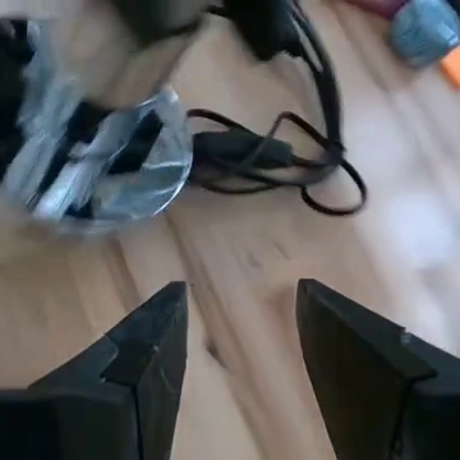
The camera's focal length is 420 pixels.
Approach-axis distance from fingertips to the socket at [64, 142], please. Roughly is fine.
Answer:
Close to 0.06 metres.
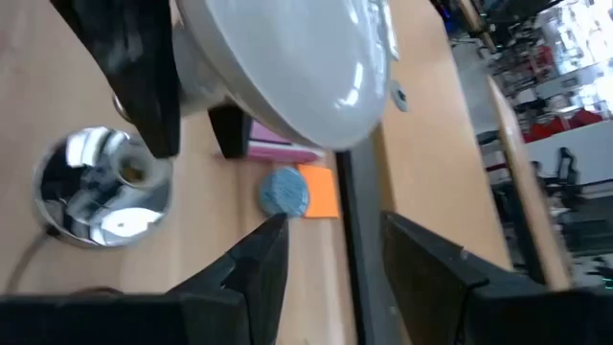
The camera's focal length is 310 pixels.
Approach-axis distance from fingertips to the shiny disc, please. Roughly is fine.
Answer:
Close to 0.14 metres.
